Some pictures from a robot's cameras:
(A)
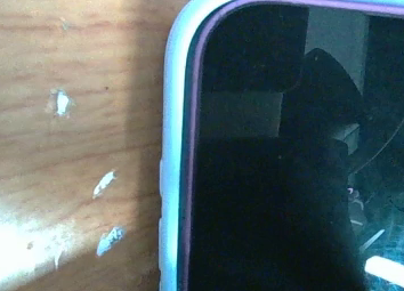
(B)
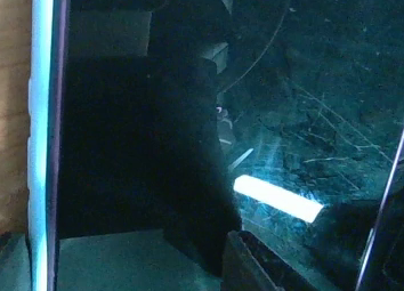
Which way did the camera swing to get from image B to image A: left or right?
left

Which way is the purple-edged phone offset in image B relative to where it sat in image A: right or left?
left

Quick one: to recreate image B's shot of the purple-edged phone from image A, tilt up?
no

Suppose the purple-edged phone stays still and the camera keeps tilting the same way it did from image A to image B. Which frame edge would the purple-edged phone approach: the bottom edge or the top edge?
the top edge

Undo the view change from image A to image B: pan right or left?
left

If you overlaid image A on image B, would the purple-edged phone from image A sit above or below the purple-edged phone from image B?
below

